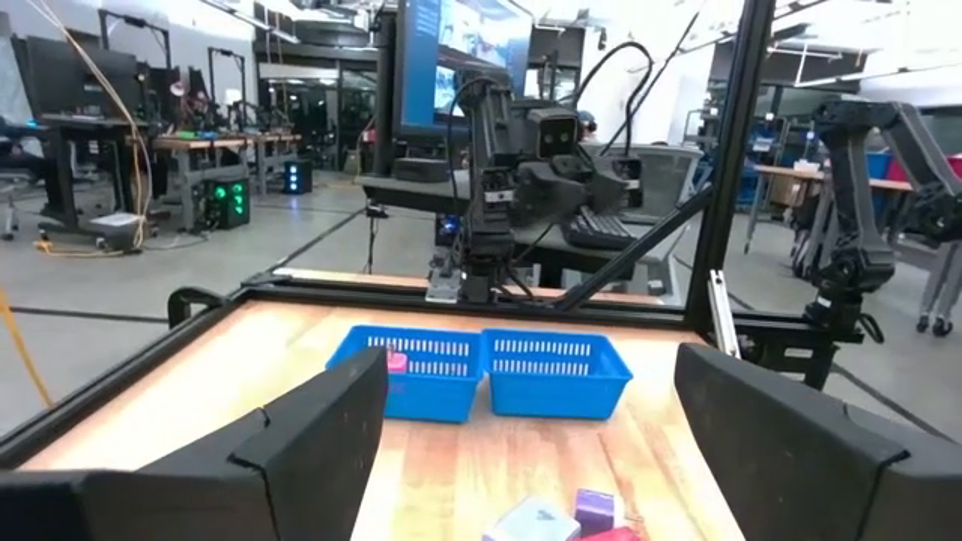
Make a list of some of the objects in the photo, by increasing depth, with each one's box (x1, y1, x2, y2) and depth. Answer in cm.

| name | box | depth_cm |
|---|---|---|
| purple box | [574, 488, 616, 536] | 35.0 |
| wooden desk | [24, 302, 743, 541] | 40.3 |
| blue plastic basket | [483, 329, 633, 419] | 48.2 |
| blue plastic basket | [328, 326, 483, 422] | 56.6 |
| computer monitor | [394, 0, 532, 135] | 115.6 |
| computer monitor | [24, 36, 83, 116] | 348.1 |
| computer monitor | [77, 47, 141, 117] | 384.0 |
| wooden desk | [153, 137, 250, 150] | 403.8 |
| black computer tower | [203, 179, 251, 230] | 458.0 |
| black computer tower | [283, 161, 313, 195] | 575.7 |

